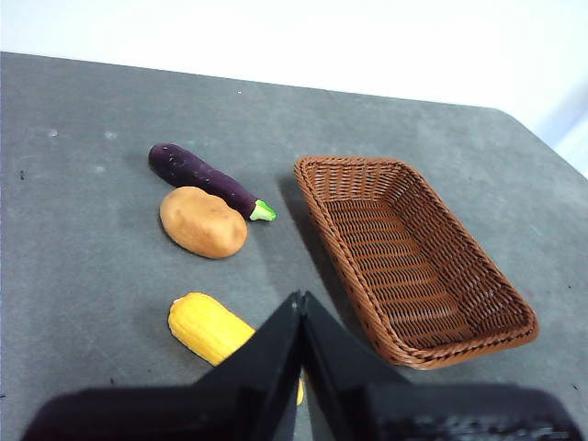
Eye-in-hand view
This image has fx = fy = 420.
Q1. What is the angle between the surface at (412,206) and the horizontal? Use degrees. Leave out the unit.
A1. 76

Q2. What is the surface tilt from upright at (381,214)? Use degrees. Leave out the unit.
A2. 89

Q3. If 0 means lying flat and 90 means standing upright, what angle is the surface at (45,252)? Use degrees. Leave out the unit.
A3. 0

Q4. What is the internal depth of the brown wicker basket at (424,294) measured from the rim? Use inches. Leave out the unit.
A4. 2.2

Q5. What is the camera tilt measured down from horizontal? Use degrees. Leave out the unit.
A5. 40

